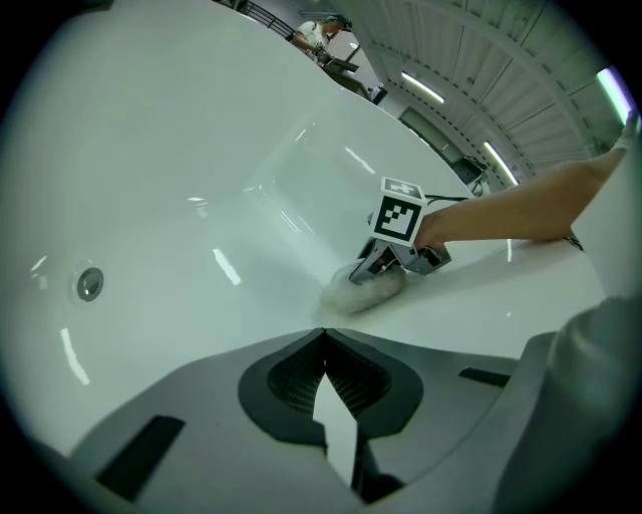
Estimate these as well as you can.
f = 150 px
- Checking: how far is the point at x=302, y=239 from my camera right now? I need it in mm. Number only.
= 440
- Checking: how far is the point at x=417, y=154 from my camera right now? I need it in mm. Number only.
= 350
- Checking: how far is the point at x=399, y=259 from my camera right now? I need it in mm. Number only.
= 242
- Checking: how far is the point at x=326, y=321 from my camera right now? I need it in mm. Number only.
= 330
- Checking: how far is the point at x=376, y=146 from my camera right now? I need it in mm. Number only.
= 374
- Checking: how far is the point at x=392, y=208 from my camera right now? I need it in mm. Number only.
= 197
